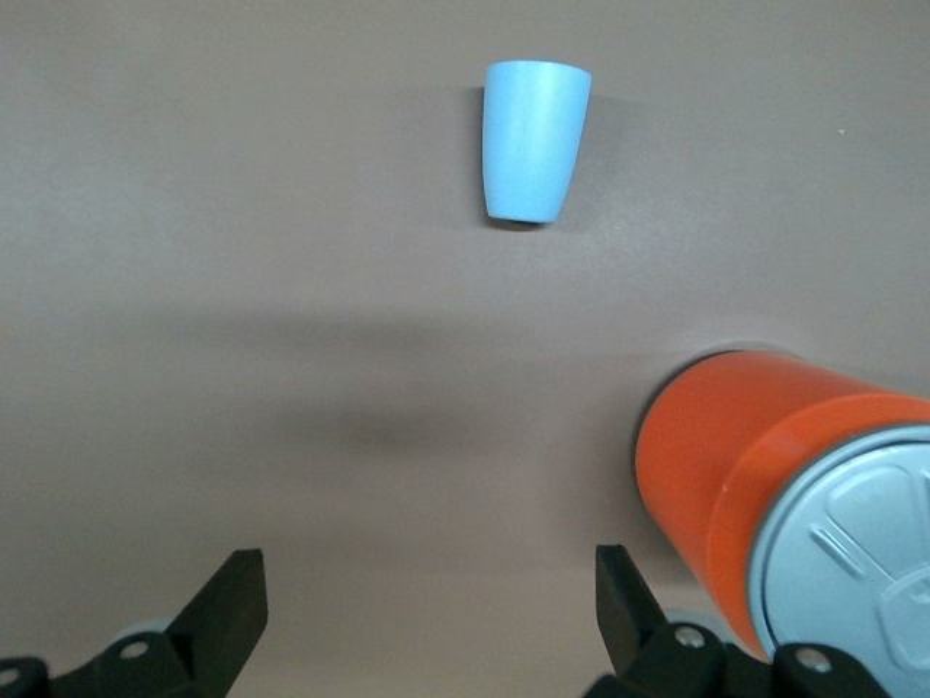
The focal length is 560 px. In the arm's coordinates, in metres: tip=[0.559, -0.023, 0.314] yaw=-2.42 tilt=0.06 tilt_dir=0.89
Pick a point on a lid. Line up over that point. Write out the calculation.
Lid: pixel (840, 553)
Spot straight below the gripper: (475, 373)
Gap right in the image ≈ 0.192 m
Gap up in the image ≈ -0.061 m
Image right, in the arm's axes = (cos(yaw), sin(yaw)) = (cos(-2.42), sin(-2.42)) = (-0.751, -0.661)
Image up, in the arm's axes = (-sin(yaw), cos(yaw)) = (0.661, -0.751)
Move = gap right × image right + gap up × image up = 0.192 × (-0.751, -0.661) + (-0.061) × (0.661, -0.751) = (-0.185, -0.081) m
New position = tip + move = (0.559, -0.023) + (-0.185, -0.081) = (0.374, -0.104) m
Length of the move = √((-0.185)² + (-0.081)²) = 0.202 m
Lined up already (within 0.02 m)? 0.202 ≥ 0.02, so no
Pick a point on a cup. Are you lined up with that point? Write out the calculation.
Cup: pixel (534, 98)
Spot straight below the gripper: (475, 373)
Gap right in the image ≈ 0.045 m
Gap up in the image ≈ 0.201 m
Image right, in the arm's axes = (cos(yaw), sin(yaw)) = (cos(-2.42), sin(-2.42)) = (-0.751, -0.661)
Image up, in the arm's axes = (-sin(yaw), cos(yaw)) = (0.661, -0.751)
Move = gap right × image right + gap up × image up = 0.045 × (-0.751, -0.661) + 0.201 × (0.661, -0.751) = (0.099, -0.181) m
New position = tip + move = (0.559, -0.023) + (0.099, -0.181) = (0.658, -0.204) m
Length of the move = √(0.099² + (-0.181)²) = 0.206 m
Lined up (within 0.02 m)? 0.206 ≥ 0.02, so no
